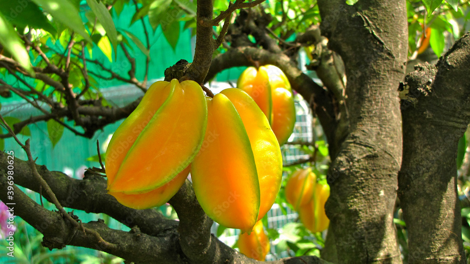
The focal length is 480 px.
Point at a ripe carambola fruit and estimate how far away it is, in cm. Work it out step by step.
Position in the image: (237, 161)
Endpoints: (236, 89), (237, 228)
Size in pixels = √((237 − 236)² + (228 − 89)²) = 139 px
True size ≈ 10.5 cm
Depth = focal length × true size ÷ size in pixels = 480 × 10.5 ÷ 139 = 36.3 cm
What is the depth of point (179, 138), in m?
0.353
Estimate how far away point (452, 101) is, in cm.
49.2
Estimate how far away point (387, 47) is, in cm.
52.9
